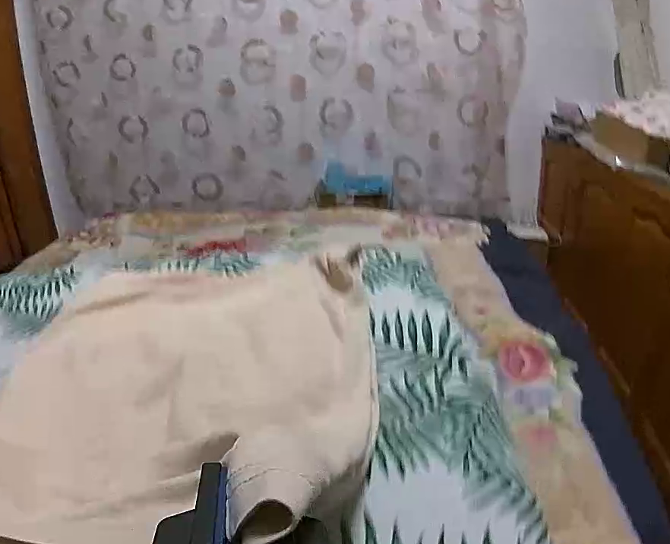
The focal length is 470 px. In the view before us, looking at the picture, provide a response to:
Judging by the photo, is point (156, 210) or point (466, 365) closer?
point (466, 365)

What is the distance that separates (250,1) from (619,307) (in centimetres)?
183.1

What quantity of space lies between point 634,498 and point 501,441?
461mm

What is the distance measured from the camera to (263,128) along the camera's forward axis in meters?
2.00

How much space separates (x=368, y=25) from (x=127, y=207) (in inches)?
55.51

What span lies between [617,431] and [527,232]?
152.6 centimetres

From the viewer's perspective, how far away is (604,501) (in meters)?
0.46

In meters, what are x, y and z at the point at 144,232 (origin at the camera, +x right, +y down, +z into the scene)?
(-0.577, -0.134, 1.368)

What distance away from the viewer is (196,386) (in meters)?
0.19

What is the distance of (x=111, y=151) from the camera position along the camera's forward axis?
6.620ft

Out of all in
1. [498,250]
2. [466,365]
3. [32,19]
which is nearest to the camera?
[466,365]

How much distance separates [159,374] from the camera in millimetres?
195

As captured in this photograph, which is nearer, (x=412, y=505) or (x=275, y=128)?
(x=412, y=505)

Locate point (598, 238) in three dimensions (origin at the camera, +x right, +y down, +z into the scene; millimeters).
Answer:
(985, -166, 1558)

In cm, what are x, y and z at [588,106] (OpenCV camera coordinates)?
(111.5, -74.9, 174.4)

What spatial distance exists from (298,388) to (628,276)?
5.023 ft

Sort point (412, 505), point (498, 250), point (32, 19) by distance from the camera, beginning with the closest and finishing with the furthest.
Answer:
1. point (412, 505)
2. point (498, 250)
3. point (32, 19)

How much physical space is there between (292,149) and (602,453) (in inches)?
69.51

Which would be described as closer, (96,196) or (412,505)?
(412,505)

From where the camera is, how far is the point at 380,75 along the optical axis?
1907mm

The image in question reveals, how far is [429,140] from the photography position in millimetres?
1997

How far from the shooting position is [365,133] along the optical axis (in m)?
2.00

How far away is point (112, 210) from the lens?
213.0cm
